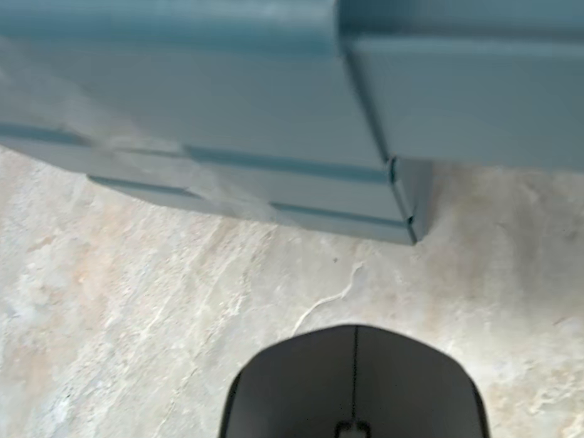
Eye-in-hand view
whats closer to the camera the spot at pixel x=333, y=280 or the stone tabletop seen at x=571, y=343 the stone tabletop seen at x=571, y=343
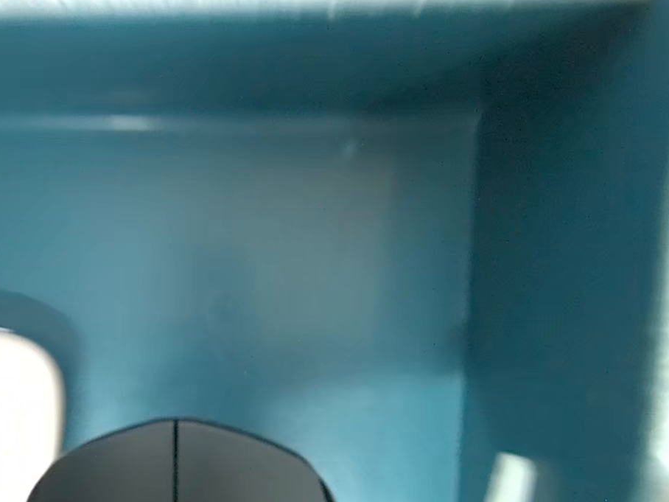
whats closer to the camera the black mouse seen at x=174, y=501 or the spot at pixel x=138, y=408 the black mouse seen at x=174, y=501
